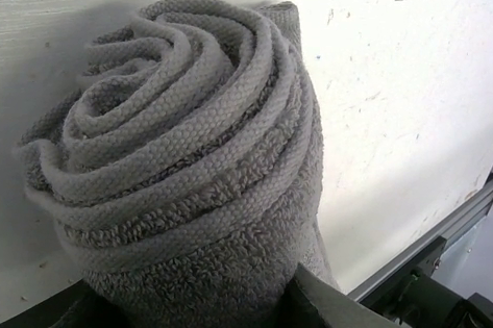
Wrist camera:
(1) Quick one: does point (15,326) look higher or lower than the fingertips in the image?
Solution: lower
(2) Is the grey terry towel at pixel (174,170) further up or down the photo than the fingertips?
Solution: up
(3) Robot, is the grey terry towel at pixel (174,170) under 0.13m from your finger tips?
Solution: yes
